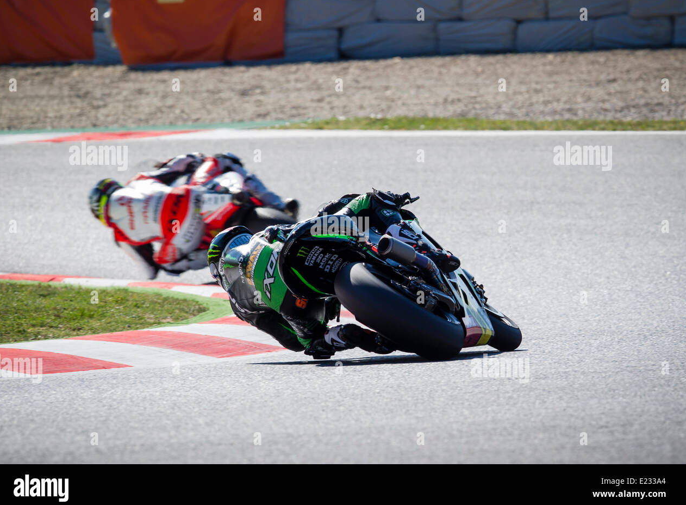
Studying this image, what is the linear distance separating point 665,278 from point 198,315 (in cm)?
338

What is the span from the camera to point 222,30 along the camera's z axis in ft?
107

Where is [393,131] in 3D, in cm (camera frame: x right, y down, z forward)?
(68, -163, 2381)

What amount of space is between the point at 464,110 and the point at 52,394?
1912 cm

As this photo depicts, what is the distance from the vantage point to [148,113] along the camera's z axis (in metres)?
28.7

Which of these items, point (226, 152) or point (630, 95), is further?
point (630, 95)

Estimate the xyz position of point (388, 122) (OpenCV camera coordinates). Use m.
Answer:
(0.65, -1.88, 25.31)

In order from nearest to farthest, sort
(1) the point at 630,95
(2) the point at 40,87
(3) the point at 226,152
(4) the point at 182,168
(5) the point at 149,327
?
1. (5) the point at 149,327
2. (4) the point at 182,168
3. (3) the point at 226,152
4. (1) the point at 630,95
5. (2) the point at 40,87

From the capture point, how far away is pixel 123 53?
33773mm

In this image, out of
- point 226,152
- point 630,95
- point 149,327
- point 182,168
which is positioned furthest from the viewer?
point 630,95

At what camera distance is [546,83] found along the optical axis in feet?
94.9

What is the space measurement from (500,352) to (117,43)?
25589mm

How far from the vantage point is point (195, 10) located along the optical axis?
1252 inches

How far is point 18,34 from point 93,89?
3.12m

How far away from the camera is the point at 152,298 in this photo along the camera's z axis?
1338cm

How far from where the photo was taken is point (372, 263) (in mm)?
8453

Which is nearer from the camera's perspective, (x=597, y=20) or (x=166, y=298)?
(x=166, y=298)

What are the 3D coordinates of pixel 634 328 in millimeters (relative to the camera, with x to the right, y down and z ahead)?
(1672, 439, 10081)

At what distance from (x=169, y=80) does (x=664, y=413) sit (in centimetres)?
2672

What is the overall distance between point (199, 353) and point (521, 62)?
21.6 metres

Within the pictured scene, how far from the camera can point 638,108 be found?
84.1 ft

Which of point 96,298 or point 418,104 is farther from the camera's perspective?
point 418,104
